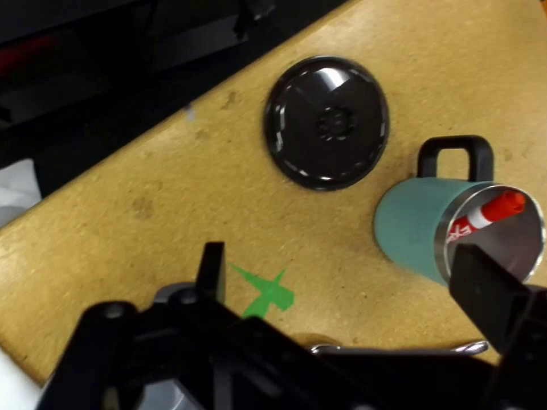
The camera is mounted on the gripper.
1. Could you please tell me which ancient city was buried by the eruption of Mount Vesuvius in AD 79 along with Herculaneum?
The city of Pompeii was buried along with Herculaneum.
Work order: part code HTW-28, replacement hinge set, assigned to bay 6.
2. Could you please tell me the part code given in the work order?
The part code is HTW-28.
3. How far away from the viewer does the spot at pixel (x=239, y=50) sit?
I'd estimate 107.9 cm.
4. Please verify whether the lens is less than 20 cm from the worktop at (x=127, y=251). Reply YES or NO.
NO.
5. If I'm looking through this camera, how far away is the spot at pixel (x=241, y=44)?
Somewhere near 107.2 cm.
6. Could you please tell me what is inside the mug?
There is a red and white marker inside the mug.
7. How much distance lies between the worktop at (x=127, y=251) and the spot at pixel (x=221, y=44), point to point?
It comes to 78.9 cm.
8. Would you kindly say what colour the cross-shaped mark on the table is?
Bright green
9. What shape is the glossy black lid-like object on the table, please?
Round, like a disc
